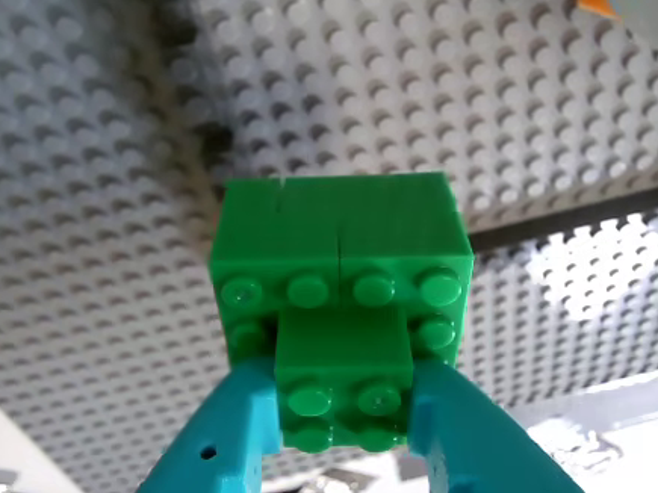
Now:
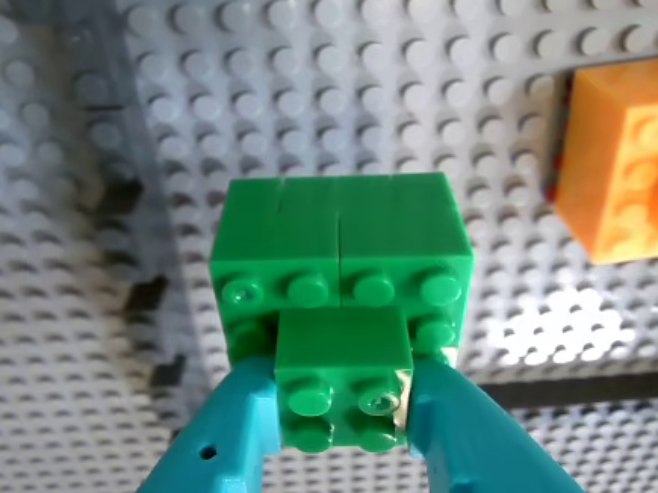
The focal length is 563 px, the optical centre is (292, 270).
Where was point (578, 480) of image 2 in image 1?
[648, 312]
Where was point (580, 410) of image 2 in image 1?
[640, 218]
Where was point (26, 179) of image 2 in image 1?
[90, 56]
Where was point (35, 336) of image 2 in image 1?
[117, 231]
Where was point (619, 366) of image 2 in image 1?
out of view
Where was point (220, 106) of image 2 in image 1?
out of view
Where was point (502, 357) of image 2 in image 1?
[556, 178]
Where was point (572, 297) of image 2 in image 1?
[615, 97]
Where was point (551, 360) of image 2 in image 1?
[604, 175]
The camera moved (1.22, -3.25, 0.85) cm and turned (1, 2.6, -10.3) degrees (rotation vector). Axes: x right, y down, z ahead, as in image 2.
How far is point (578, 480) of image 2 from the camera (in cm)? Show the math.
Same point in image 1: (648, 312)
Lens distortion: too large to triangulate
Depth by eye ≈ 19.5 cm
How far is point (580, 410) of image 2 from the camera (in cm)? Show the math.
Same point in image 1: (640, 218)
Lens distortion: small
With the camera's turn undone = (640, 218) rotated by (-1, -2.6, 10.3) degrees = (608, 288)
Shift in y = 288 − 410 = -122 px
Pixels from centre = 288 − 270 = 18 px
Depth = (focal length × move down − pixels from centre × move ahead) ÷ shift = (563 × (-3.25) − 18 × 0.85) ÷ (-122) = (-1829.75 − 15.3) ÷ (-122) = -1845.05 ÷ (-122) = 15.1 cm
